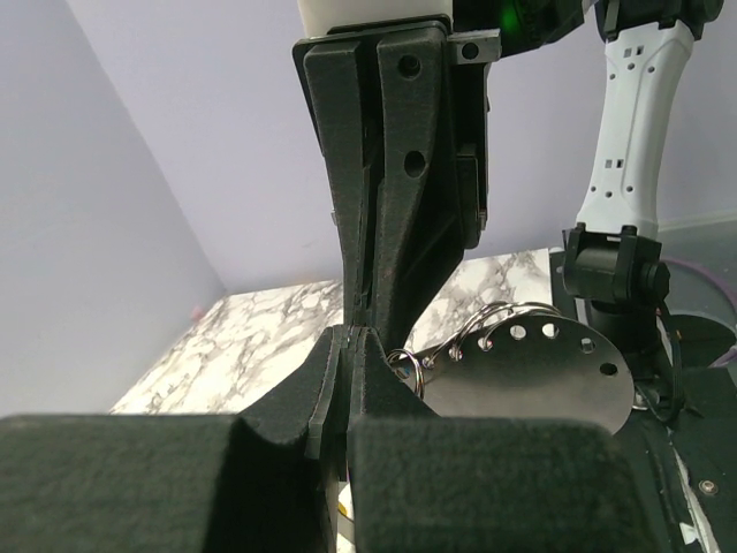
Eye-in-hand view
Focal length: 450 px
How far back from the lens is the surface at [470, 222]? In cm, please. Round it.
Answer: 20 centimetres.
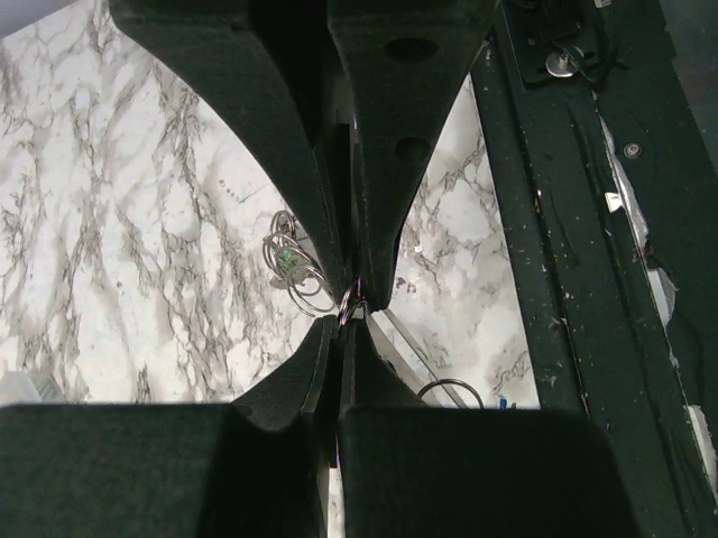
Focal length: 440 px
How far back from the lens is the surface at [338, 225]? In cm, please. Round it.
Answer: 12 centimetres.
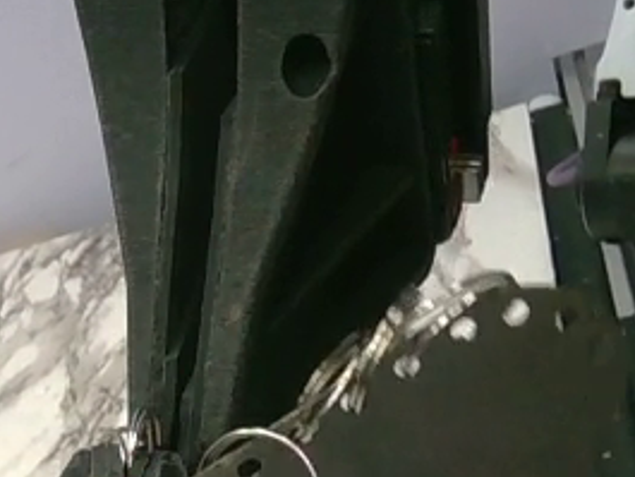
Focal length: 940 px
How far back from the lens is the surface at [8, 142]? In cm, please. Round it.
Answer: 87 centimetres.
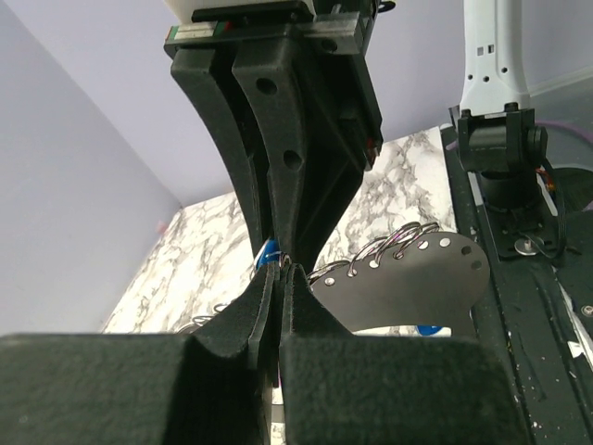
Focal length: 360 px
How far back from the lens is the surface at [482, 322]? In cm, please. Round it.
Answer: 40 centimetres.
